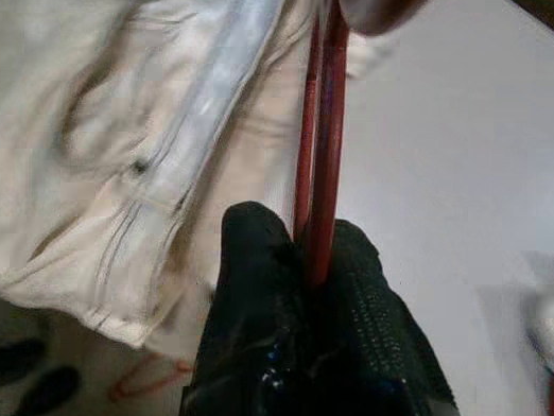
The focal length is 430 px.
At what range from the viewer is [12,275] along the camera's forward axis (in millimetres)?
230

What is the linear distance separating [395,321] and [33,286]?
0.226 meters

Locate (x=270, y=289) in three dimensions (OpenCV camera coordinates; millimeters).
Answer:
(-1, 12, 63)

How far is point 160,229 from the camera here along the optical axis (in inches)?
8.71

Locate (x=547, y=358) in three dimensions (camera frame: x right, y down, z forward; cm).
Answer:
(17.9, 10.0, 29.2)

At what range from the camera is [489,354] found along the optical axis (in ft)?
0.922

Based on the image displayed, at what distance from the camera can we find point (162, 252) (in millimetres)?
220

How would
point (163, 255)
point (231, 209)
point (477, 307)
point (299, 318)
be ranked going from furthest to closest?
point (477, 307) → point (163, 255) → point (231, 209) → point (299, 318)

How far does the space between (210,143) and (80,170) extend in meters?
0.077

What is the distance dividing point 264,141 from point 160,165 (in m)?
0.125

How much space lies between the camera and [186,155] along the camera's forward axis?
0.223 m

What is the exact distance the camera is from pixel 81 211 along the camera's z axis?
0.233m

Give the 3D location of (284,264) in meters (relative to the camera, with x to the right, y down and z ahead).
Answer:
(0.001, 0.009, 0.070)

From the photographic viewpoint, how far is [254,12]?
0.769ft

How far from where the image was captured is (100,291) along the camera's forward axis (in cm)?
22.4

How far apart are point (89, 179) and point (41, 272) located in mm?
56

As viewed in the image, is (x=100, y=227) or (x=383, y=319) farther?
(x=100, y=227)

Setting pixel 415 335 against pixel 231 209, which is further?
pixel 231 209

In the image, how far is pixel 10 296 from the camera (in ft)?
0.773

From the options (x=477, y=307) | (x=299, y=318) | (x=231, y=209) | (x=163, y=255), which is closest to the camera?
(x=299, y=318)

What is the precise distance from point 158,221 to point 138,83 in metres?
0.082

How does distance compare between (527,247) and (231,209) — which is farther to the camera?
(527,247)

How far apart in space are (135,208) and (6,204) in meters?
0.076
